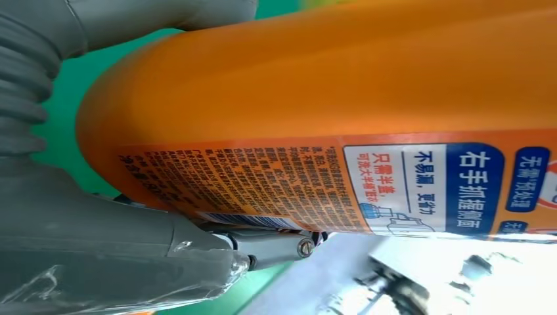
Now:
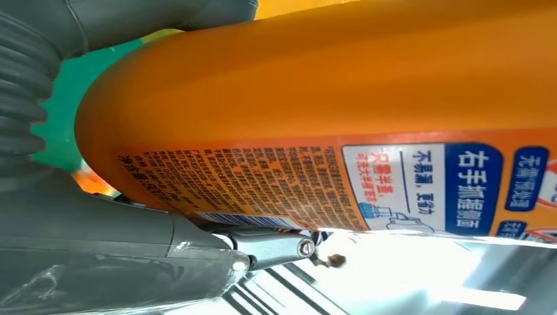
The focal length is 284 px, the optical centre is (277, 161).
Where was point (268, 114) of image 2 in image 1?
moved
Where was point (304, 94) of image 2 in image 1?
moved
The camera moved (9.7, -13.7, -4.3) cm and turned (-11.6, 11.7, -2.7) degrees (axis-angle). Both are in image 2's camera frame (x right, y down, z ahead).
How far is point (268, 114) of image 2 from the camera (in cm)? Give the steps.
Match in image 1: it moved, so can't triangulate
Depth ≈ 7.2 cm
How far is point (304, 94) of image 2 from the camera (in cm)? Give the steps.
Match in image 1: it moved, so can't triangulate
Depth ≈ 6.9 cm
